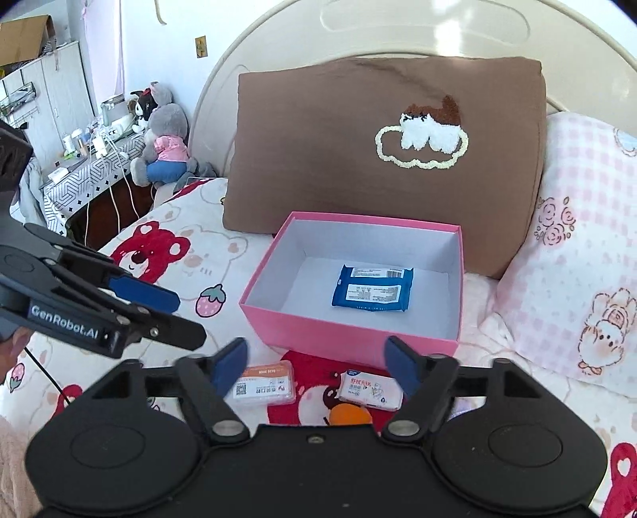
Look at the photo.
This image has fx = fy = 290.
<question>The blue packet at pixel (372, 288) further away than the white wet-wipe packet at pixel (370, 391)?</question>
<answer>Yes</answer>
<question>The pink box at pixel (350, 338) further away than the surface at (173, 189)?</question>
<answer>No</answer>
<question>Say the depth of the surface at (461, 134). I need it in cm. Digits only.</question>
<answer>34.6</answer>
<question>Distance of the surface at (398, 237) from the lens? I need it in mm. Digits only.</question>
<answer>465</answer>
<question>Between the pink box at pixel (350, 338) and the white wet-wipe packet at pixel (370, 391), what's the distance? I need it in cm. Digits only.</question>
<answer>8.1</answer>
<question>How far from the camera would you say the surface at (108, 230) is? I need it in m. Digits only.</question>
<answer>1.019</answer>
